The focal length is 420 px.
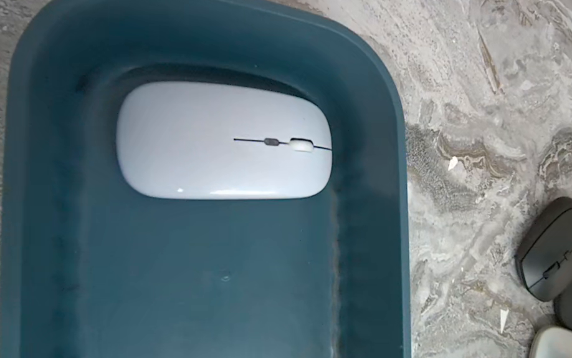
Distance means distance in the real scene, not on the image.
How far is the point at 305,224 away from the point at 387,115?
8.4 centimetres

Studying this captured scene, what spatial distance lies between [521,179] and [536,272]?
0.077 metres

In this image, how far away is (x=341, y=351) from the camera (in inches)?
10.39

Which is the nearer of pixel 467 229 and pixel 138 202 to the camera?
pixel 138 202

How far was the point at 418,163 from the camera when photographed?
30.1 cm

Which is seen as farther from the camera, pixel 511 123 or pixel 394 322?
pixel 511 123

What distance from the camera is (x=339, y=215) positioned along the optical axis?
27.1 cm

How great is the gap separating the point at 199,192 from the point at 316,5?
14.1 centimetres

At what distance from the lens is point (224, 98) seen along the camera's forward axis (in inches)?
9.25

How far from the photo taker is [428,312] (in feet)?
0.965

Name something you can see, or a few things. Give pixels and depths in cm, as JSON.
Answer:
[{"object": "white mouse", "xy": [225, 139], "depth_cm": 23.4}, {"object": "storage box", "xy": [37, 196], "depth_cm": 18.9}]

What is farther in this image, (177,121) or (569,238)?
(569,238)

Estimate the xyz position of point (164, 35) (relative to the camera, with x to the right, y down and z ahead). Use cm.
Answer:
(-5.5, -6.4, 22.7)

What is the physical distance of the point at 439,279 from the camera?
299mm

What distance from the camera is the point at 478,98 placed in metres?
0.324

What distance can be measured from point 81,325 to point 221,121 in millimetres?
111

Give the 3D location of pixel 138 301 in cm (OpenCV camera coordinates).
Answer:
(-7.0, 5.9, 23.8)

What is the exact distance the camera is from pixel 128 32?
219mm
